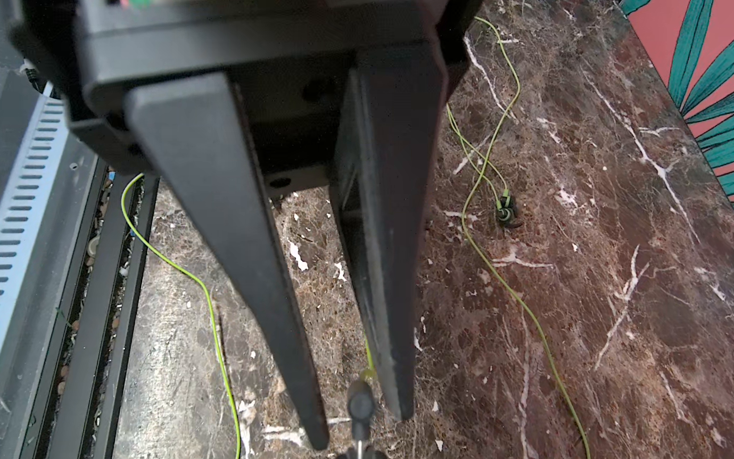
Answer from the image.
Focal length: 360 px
further back: the point at (489, 222) or the earphone plug seen at (360, 403): point at (489, 222)
distance from camera to the point at (61, 450) (millimeters): 241
the point at (447, 364) vs the point at (212, 94) closest: point at (212, 94)
camera-to-point at (258, 373) distance (millimeters): 290
sensor-to-point at (382, 352) distance (millimeters): 89
camera range to the point at (165, 9) (millimeters): 72
the point at (382, 352) to the point at (61, 450) dist (millimeters): 301
